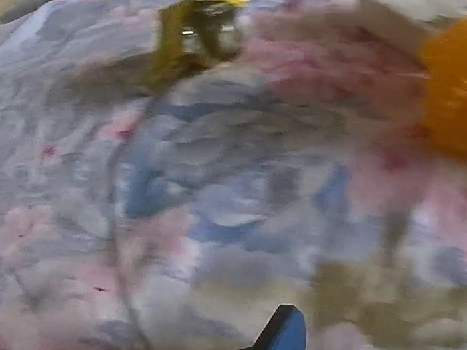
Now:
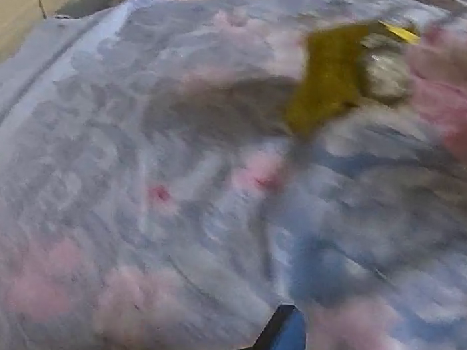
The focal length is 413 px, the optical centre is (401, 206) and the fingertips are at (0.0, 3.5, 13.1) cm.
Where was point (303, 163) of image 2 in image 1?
[152, 114]
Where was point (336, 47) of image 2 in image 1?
[177, 17]
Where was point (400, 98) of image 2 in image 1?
[236, 54]
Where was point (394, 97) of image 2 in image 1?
[230, 54]
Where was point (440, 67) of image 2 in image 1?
[287, 29]
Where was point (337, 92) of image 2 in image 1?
[176, 54]
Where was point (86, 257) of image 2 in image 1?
out of view
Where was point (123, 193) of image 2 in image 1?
[24, 155]
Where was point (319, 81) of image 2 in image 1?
[165, 47]
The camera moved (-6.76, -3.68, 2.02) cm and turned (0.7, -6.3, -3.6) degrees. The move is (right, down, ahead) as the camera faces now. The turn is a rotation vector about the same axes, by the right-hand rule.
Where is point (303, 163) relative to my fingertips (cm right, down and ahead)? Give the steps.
Same point in image 1: (152, 114)
Lens distortion: too large to triangulate
Depth by eye ≈ 19.6 cm
Right of the camera ≈ -4.8 cm
Down from the camera ≈ -2.1 cm
Offset = (right, down, depth) − fingertips = (-4.8, -2.1, 19.6) − (0.0, 3.5, 13.1) = (-4.8, -5.6, 6.5) cm
Between the fingers? no
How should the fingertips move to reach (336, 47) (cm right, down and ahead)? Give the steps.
Same point in image 1: (177, 17)
Lens distortion: too large to triangulate
Depth by eye ≈ 18.3 cm
Right of the camera ≈ -3.1 cm
Down from the camera ≈ -7.5 cm
Offset = (right, down, depth) − fingertips = (-3.1, -7.5, 18.3) − (0.0, 3.5, 13.1) = (-3.1, -11.0, 5.2) cm
Between the fingers? no
